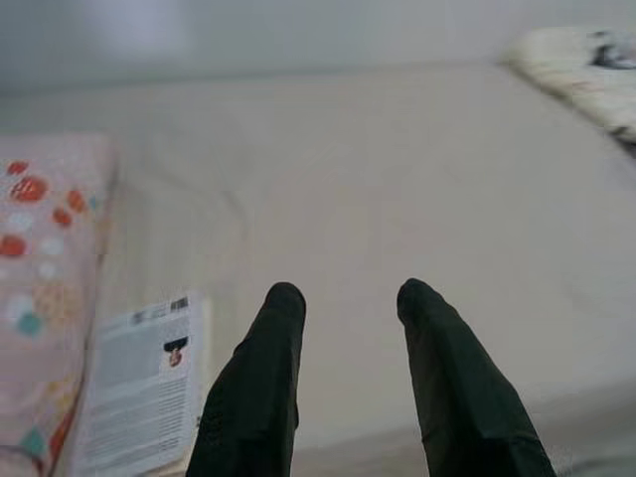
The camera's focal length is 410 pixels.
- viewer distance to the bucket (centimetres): No bucket in view.
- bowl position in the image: Bowl not visible.
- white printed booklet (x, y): (140, 389)
